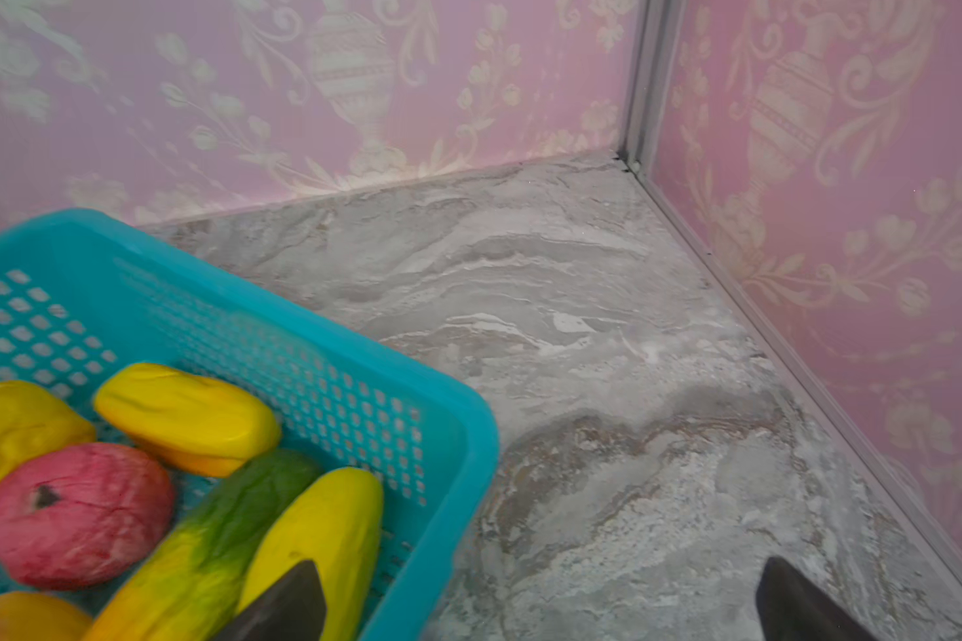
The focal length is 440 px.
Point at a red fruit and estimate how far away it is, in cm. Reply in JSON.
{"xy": [76, 515], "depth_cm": 22.3}
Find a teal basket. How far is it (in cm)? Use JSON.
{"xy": [67, 299], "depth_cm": 31.3}
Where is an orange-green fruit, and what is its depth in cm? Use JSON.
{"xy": [37, 632], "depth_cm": 19.7}
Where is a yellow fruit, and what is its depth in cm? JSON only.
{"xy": [194, 419], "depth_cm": 27.0}
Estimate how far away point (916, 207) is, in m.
0.29
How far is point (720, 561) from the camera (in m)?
0.26
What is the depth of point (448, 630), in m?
0.24
